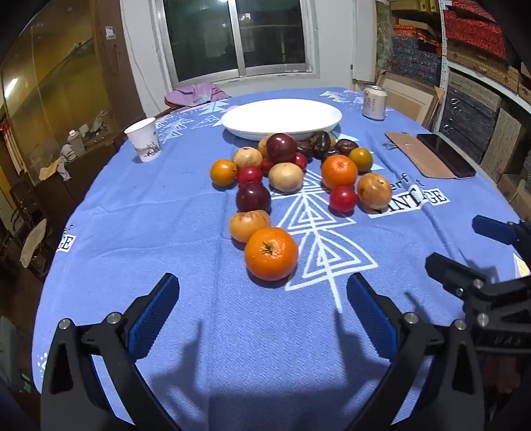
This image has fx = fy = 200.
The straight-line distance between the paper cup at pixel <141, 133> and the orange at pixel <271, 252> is 37.1 cm.
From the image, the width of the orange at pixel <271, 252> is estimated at 4.4 cm.
